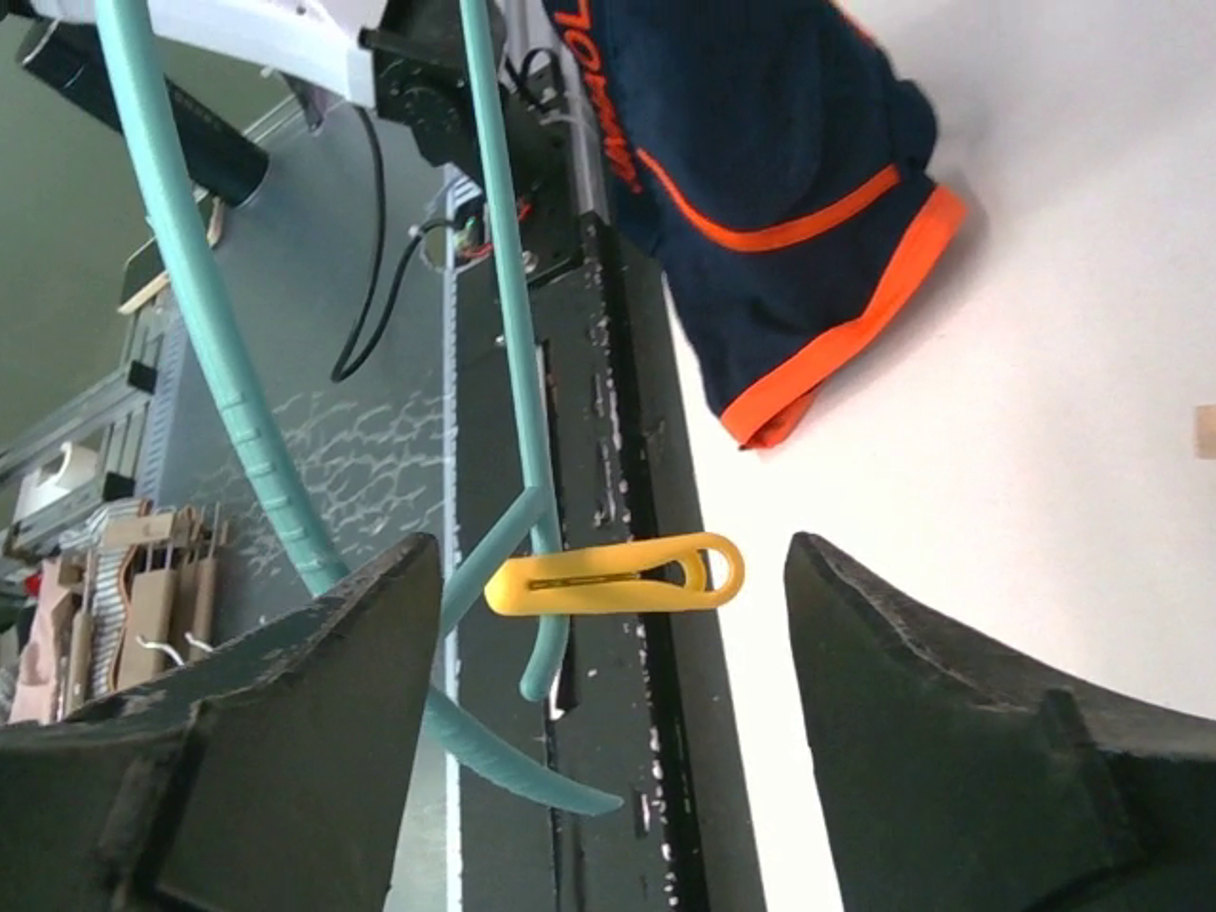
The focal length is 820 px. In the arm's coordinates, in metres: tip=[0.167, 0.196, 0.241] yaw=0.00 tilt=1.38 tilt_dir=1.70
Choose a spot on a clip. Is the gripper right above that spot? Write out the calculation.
Clip: at (584, 580)
Spot straight below the gripper: (940, 712)
Gap right in the image ≈ -0.016 m
Gap up in the image ≈ 0.000 m
Image right, in the arm's axes = (cos(yaw), sin(yaw)) = (cos(0.00), sin(0.00)) = (1.000, 0.000)
Image up, in the arm's axes = (-sin(yaw), cos(yaw)) = (0.000, 1.000)
Move = gap right × image right + gap up × image up = -0.016 × (1.000, 0.000) + 0.000 × (0.000, 1.000) = (-0.016, 0.000) m
Target = tip + move = (0.167, 0.196) + (-0.016, 0.000) = (0.151, 0.196) m
Distance to move = √((-0.016)² + 0.000²) = 0.016 m
Lined up (within 0.02 m)? 0.016 < 0.02, so yes
